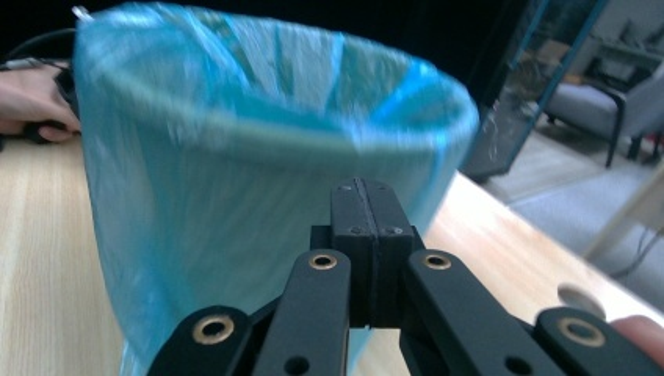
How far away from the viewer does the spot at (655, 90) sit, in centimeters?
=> Around 242.2 cm.
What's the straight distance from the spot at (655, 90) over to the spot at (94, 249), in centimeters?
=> 338.6 cm
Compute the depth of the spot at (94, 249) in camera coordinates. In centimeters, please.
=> About 30.4 cm from the camera.
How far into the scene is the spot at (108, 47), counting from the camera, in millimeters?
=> 157 mm, roughly.
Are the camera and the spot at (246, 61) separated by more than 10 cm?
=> Yes
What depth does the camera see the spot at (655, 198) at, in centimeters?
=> Roughly 122.5 cm from the viewpoint.
